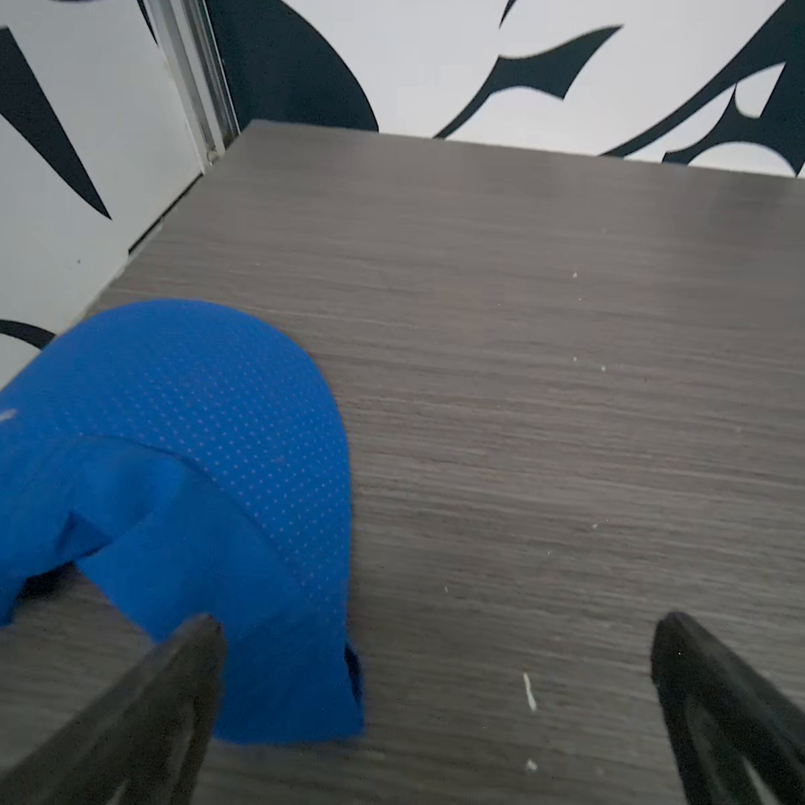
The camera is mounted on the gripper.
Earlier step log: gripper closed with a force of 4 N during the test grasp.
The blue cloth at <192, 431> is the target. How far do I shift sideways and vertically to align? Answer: 84 mm left, 3 mm up
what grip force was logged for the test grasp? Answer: The test grasp was logged at 4 N.
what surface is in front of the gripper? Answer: A grey-brown wood-grain surface
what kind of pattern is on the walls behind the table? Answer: The walls are white with bold, dark curved and pointed shapes.
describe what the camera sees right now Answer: A blue fabric item with small light dots on part of it lies on a wood-grain surface by white walls with dark graphics, with two dark gripper fingers at the bottom edge.
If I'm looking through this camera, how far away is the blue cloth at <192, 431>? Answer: ~159 mm
